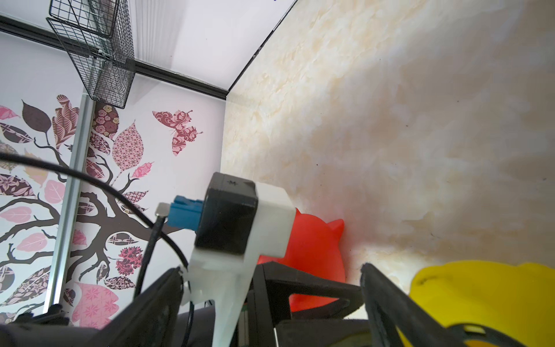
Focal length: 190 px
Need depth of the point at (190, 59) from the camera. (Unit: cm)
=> about 68.8 cm
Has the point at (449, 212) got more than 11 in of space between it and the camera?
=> no
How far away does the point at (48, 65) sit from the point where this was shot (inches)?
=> about 23.4 in
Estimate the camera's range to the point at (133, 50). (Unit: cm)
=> about 64.5 cm
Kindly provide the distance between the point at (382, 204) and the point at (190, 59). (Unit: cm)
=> about 73.8 cm
